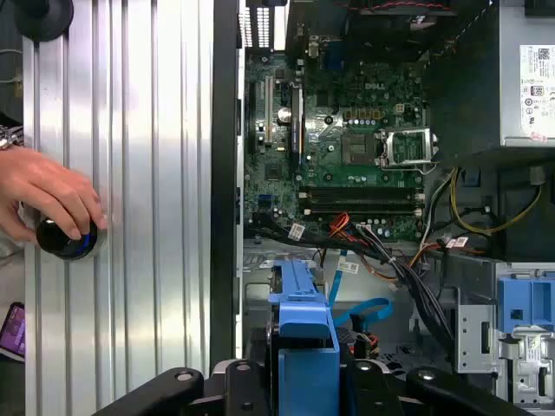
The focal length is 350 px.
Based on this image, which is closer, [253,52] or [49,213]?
[49,213]

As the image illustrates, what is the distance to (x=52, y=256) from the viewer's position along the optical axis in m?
0.462

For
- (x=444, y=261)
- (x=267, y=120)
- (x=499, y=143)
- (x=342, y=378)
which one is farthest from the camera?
(x=267, y=120)

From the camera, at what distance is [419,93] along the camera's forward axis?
454 mm

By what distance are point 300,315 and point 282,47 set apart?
0.414m

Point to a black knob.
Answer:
[65,240]

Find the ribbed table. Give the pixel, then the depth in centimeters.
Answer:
[146,173], 46.6 centimeters

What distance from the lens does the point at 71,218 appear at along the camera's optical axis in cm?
39.6

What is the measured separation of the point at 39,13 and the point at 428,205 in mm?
581

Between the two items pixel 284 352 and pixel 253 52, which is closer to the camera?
pixel 284 352

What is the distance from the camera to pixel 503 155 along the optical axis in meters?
0.354

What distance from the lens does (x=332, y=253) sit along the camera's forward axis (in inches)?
17.20

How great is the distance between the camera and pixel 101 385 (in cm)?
46.2

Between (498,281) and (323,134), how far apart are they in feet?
0.848

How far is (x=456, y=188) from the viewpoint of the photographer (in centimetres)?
46.3

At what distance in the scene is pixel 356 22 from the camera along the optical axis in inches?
13.67

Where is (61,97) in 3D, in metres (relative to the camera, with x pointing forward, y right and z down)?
(0.465, -0.293, -0.156)

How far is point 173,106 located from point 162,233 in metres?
0.174

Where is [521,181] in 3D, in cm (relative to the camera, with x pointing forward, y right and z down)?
(42.1, 30.4, -3.7)
